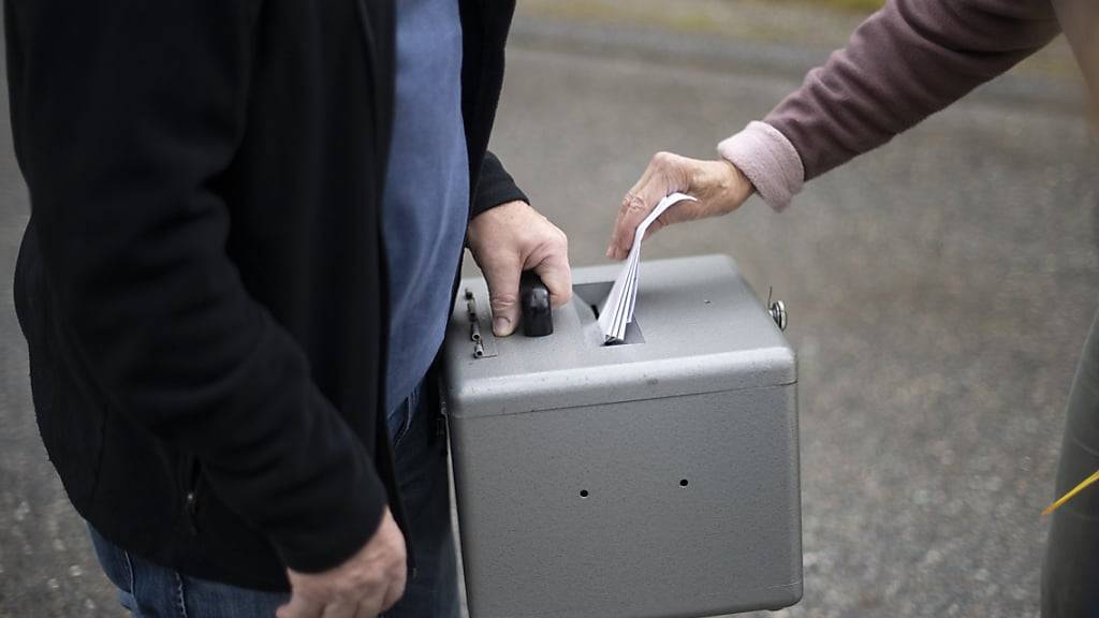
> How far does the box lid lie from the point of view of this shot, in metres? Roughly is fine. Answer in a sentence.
The camera's distance to the box lid comes out to 1.6 metres.
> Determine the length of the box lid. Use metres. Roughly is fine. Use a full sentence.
Judging from the image, the box lid is about 0.3 metres long.
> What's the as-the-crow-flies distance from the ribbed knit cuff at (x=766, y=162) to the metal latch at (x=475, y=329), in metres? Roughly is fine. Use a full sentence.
The actual distance between the ribbed knit cuff at (x=766, y=162) and the metal latch at (x=475, y=329) is close to 0.4 metres.
